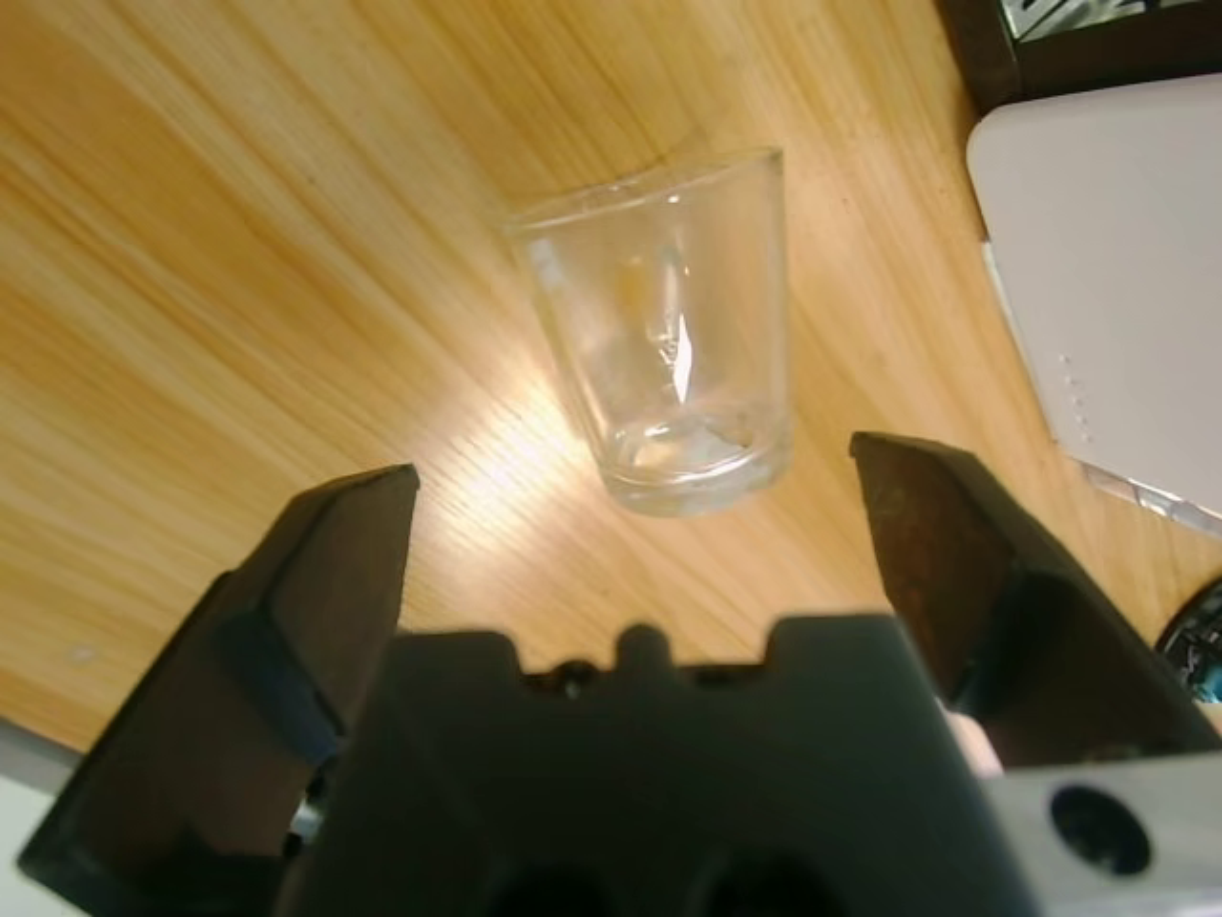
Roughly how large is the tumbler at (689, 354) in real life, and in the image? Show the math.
Actual size ≈ 12.8 cm
Endpoints: (638, 174), (731, 501)
Size in the image = √((731 - 638)² + (501 - 174)²) = 340 px
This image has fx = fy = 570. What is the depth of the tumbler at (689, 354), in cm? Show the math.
Depth = focal length · actual size / size in the image = 570 · 12.8 / 340 = 21.5 cm
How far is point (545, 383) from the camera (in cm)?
19.8
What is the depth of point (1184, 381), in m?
0.189
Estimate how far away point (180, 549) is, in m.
0.187
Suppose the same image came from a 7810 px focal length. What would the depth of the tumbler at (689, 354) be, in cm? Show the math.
Depth = focal length · actual size / size in the image = 7810 · 12.8 / 340 = 294.0 cm
